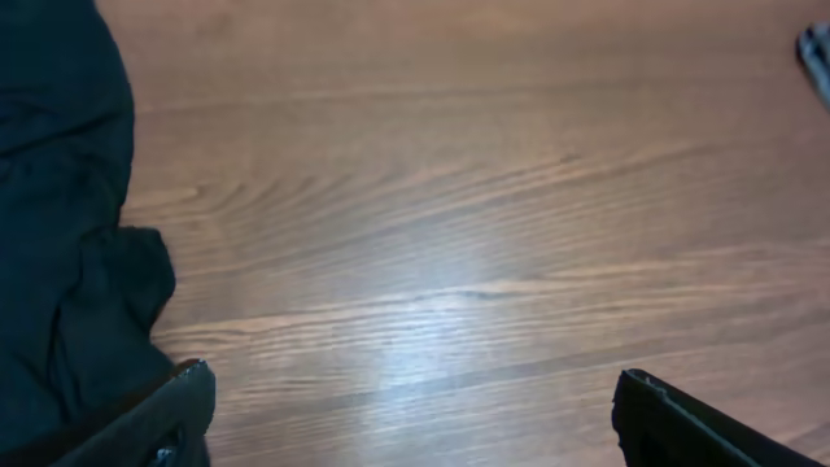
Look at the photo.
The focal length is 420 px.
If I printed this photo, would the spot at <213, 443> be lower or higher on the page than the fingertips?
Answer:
lower
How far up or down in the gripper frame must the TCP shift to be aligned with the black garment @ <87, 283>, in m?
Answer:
0.090 meters down
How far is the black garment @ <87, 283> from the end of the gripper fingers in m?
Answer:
about 0.309 meters
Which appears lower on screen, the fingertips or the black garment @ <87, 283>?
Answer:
the fingertips
